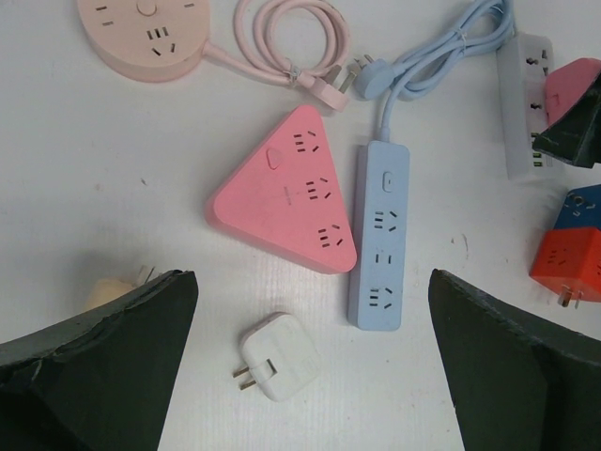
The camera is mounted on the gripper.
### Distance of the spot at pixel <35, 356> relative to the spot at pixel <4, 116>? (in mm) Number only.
329

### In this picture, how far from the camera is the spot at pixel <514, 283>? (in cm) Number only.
43.5

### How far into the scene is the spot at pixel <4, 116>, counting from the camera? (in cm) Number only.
32.3

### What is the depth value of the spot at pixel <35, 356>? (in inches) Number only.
2.9

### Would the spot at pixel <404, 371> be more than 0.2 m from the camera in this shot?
Yes.

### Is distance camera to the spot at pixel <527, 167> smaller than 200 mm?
No.

